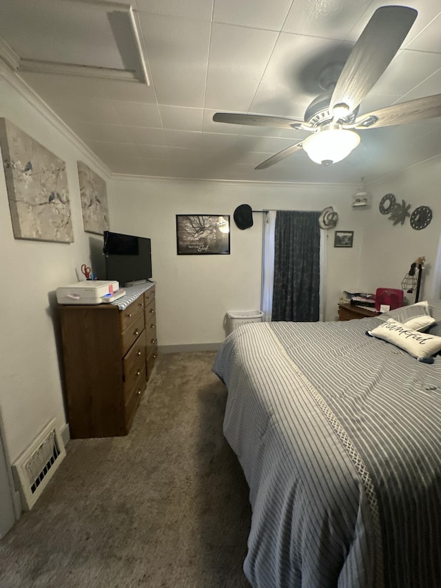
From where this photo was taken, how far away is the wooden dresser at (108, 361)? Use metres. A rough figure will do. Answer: That's 2.12 metres.
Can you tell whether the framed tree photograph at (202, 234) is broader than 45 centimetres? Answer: Yes
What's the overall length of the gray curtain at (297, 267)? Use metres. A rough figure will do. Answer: Somewhere around 1.44 metres.
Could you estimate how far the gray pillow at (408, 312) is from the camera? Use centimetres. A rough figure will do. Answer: Its depth is about 234 centimetres.
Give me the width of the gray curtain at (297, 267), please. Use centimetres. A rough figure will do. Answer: About 58 centimetres, judging by the image.
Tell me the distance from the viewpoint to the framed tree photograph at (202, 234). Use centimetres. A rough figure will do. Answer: Looks like 344 centimetres.
